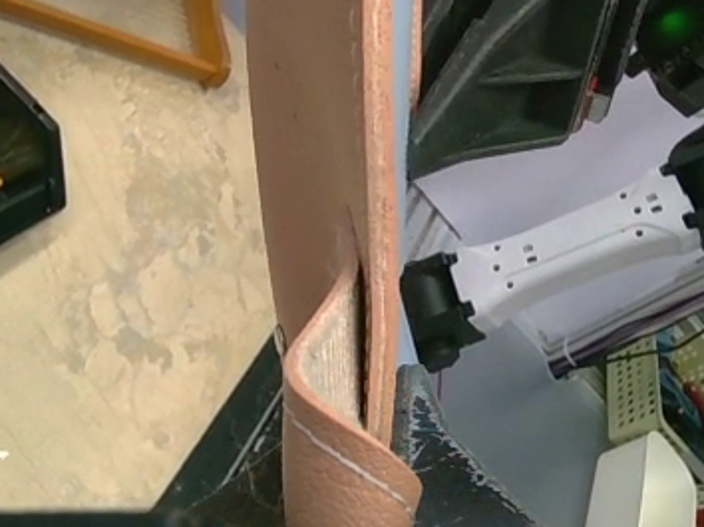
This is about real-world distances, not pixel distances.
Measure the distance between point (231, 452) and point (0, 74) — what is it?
31.4cm

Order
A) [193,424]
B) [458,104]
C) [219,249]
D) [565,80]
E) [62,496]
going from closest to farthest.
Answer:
1. [458,104]
2. [565,80]
3. [62,496]
4. [193,424]
5. [219,249]

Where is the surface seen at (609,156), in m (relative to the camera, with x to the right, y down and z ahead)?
(0.294, -0.123, 0.856)

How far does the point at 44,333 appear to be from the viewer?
0.551 m

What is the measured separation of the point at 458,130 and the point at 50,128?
1.299 feet

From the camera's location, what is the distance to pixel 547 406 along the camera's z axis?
945 mm

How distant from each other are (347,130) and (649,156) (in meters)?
0.822

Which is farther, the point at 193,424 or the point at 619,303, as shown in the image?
the point at 619,303

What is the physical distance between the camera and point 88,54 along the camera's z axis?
2.296 ft

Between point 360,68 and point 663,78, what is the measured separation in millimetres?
298

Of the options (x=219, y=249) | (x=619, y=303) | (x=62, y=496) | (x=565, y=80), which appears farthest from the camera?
(x=619, y=303)

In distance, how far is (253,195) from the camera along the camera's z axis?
2.511 feet

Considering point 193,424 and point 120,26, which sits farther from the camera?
point 120,26

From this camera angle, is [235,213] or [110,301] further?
[235,213]

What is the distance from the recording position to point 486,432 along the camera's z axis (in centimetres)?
83.5

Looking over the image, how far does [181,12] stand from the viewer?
0.819m

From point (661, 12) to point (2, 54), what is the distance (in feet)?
1.693

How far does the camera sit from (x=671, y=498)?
0.893m

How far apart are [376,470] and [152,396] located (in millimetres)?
535

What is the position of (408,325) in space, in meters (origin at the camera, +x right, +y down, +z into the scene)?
(0.048, 0.051, 0.643)

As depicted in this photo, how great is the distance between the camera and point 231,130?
78.9 cm

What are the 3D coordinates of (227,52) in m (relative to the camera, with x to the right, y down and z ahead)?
(-0.123, -0.211, 0.785)

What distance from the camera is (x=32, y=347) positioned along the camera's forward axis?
0.539 meters
